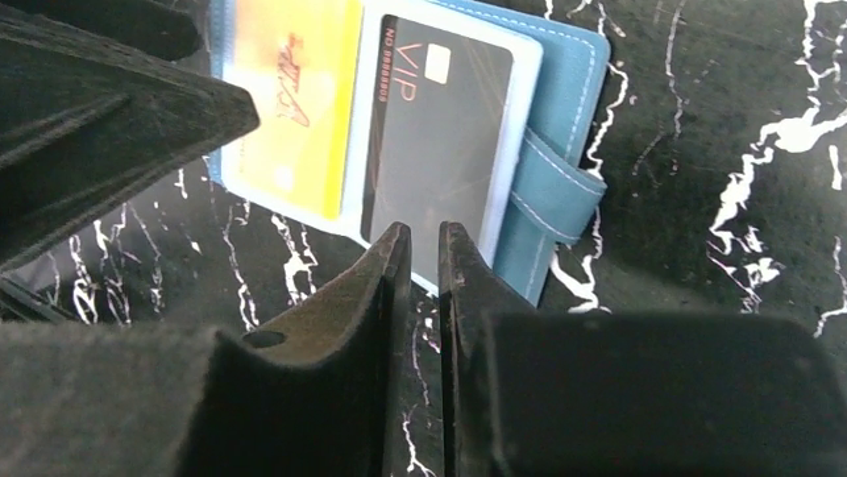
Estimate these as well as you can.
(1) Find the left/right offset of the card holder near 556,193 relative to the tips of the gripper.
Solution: Right: 3.9 centimeters.
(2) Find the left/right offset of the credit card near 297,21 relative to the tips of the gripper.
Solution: Left: 4.6 centimeters.
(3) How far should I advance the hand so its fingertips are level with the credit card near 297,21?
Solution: 8.8 centimeters.
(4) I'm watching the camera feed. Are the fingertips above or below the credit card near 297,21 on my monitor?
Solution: Below.
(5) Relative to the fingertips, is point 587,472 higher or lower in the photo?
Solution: Lower.
